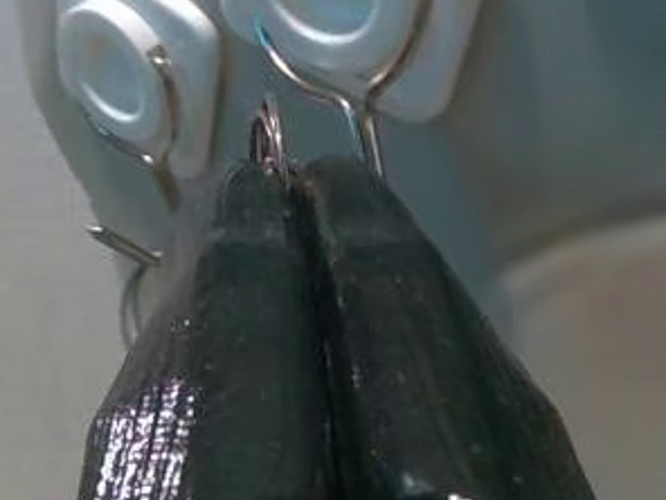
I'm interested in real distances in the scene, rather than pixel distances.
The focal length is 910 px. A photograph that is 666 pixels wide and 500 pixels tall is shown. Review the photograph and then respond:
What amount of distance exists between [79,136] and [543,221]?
0.419ft

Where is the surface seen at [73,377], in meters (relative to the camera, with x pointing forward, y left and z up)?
(0.268, 0.077, -0.038)

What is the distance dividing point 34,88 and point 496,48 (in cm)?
14.7

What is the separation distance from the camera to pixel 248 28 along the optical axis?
13.7cm

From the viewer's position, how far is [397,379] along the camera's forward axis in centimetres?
6.5

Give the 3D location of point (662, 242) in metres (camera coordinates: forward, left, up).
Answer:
(0.108, -0.036, 0.001)

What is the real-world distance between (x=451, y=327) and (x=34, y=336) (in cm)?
23.7

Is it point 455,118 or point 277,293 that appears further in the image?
point 455,118

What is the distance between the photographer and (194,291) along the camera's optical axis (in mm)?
70

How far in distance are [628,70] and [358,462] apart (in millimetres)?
60

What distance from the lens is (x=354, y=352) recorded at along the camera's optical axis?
0.068 metres

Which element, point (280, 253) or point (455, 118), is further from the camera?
point (455, 118)

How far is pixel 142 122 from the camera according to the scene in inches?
6.71

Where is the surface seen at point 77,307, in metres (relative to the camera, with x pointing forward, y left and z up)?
(0.251, 0.071, -0.016)

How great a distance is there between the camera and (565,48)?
107 millimetres

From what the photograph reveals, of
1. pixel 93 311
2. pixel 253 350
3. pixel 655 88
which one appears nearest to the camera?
pixel 253 350

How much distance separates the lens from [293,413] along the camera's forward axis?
63 mm

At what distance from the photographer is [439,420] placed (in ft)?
0.206

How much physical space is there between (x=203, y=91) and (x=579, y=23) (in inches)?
2.92

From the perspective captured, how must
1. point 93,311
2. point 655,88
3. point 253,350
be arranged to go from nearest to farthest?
point 253,350, point 655,88, point 93,311

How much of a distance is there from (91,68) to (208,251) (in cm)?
11.6

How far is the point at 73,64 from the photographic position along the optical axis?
7.13 inches

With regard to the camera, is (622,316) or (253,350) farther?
(622,316)
